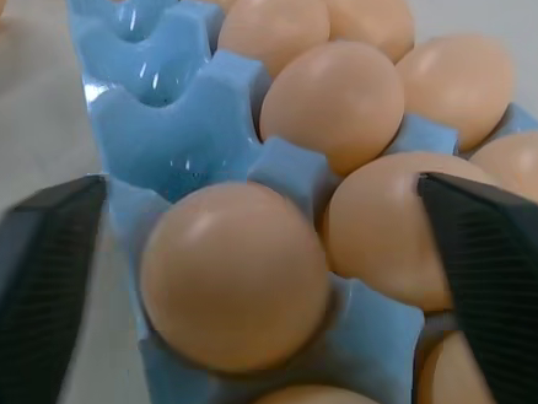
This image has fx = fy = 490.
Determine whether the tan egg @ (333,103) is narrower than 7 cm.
Yes
